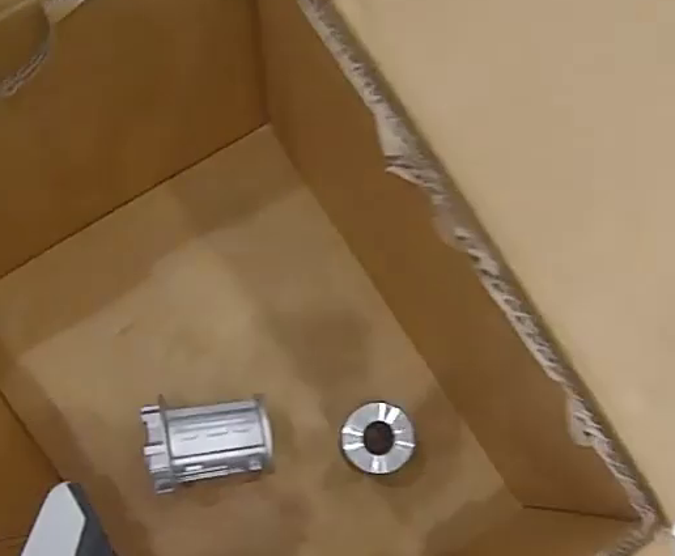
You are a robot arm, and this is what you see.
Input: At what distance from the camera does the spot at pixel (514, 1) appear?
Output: 26.6 centimeters.
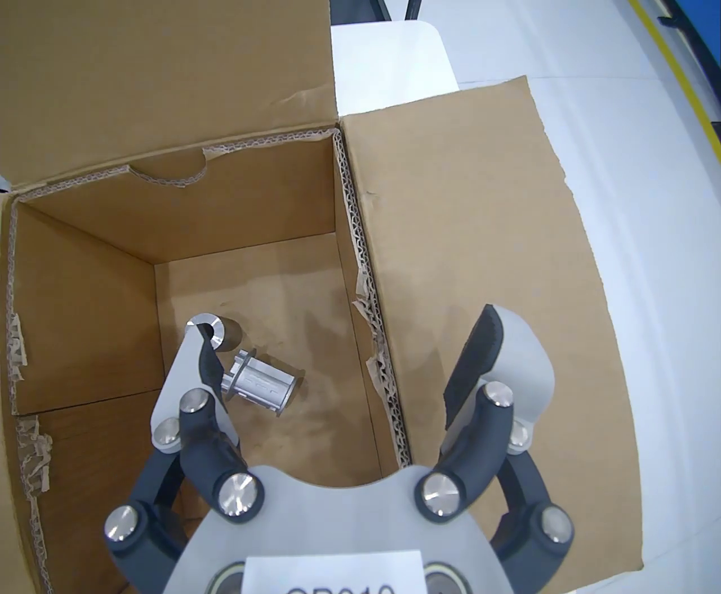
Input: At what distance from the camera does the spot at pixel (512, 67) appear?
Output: 106.9 centimeters.
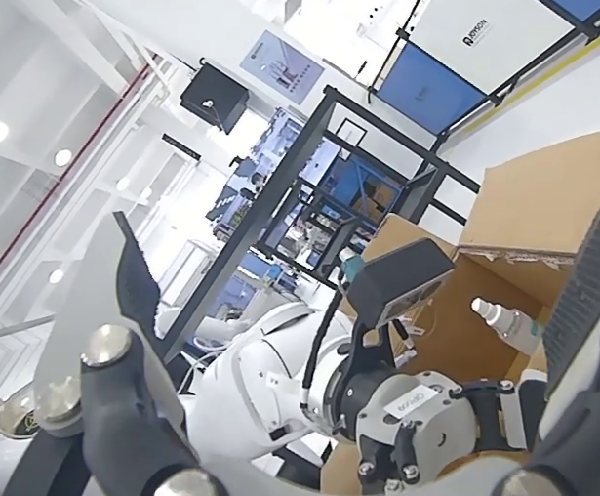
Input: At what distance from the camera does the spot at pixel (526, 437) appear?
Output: 29.6 centimeters.
